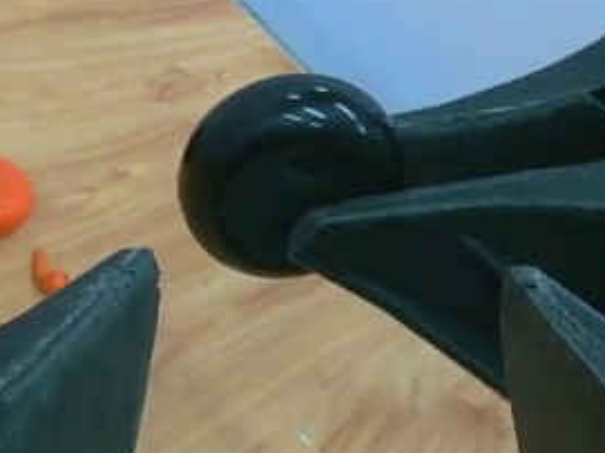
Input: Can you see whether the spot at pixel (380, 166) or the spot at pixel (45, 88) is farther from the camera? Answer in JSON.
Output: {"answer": "spot at pixel (45, 88)"}
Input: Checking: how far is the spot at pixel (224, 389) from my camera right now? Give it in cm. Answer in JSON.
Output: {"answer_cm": 46.7}
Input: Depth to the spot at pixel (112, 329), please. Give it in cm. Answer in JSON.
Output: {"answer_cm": 12.5}
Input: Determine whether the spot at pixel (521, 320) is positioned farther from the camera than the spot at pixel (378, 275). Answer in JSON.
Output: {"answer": false}
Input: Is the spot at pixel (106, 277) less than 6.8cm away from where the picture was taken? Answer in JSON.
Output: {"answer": false}
